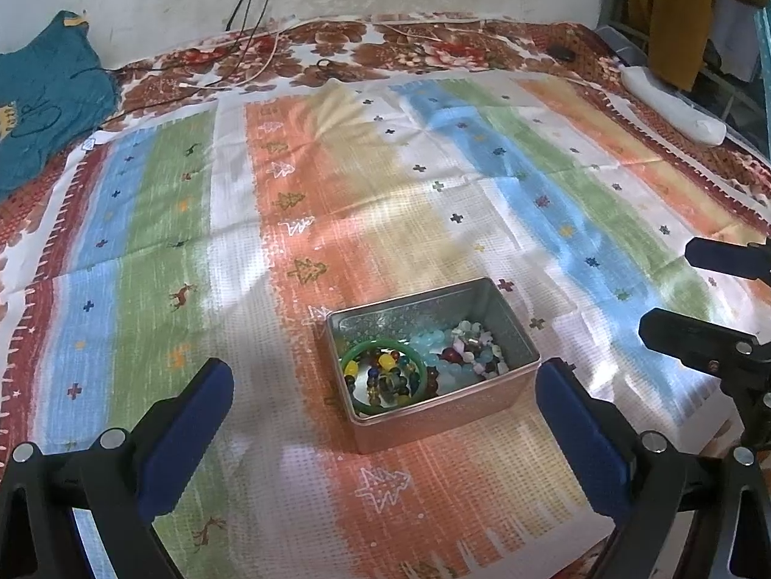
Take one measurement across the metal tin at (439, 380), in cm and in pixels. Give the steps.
True span ≈ 11.1 cm
Edges: (415, 293), (453, 428)
Span in the image = sqrt((453 - 415)^2 + (428 - 293)^2) = 140 px
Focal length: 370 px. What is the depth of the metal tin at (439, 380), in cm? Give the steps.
Depth = focal length * true span / span in the image = 370 * 11.1 / 140 = 29.3 cm
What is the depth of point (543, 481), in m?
0.232
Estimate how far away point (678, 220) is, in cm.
49.2
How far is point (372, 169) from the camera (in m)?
0.521
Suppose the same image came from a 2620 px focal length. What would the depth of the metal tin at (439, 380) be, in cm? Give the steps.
Depth = focal length * true span / span in the image = 2620 * 11.1 / 140 = 207.7 cm
